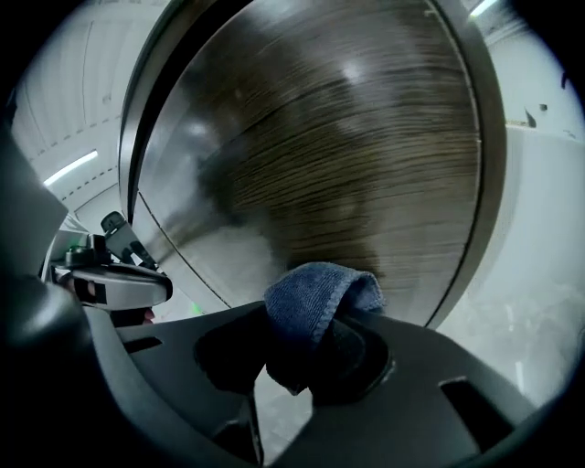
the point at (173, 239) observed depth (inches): 7.4
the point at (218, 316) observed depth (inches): 2.6
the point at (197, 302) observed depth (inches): 15.9
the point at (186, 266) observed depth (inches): 8.8
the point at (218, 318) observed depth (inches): 2.5
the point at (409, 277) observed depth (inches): 3.2
